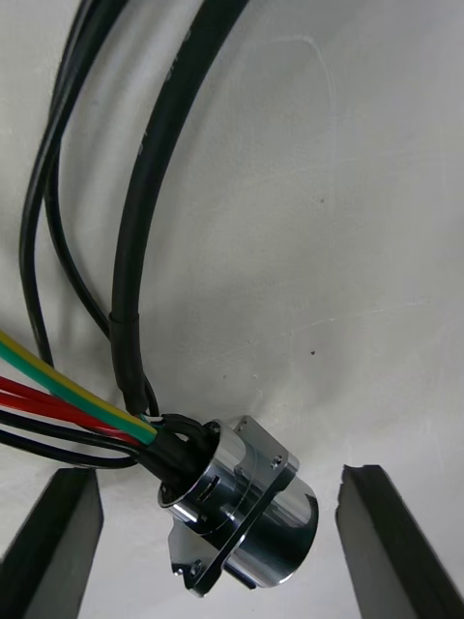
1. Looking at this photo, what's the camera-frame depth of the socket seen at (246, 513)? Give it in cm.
around 7.5 centimeters
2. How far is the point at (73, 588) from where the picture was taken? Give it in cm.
around 8.4 centimeters
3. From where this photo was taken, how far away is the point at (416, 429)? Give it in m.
around 0.124 meters
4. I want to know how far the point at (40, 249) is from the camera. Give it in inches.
around 2.7 inches
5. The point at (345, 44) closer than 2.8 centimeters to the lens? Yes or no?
no
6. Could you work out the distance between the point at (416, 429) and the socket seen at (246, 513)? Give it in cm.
around 7.6 centimeters
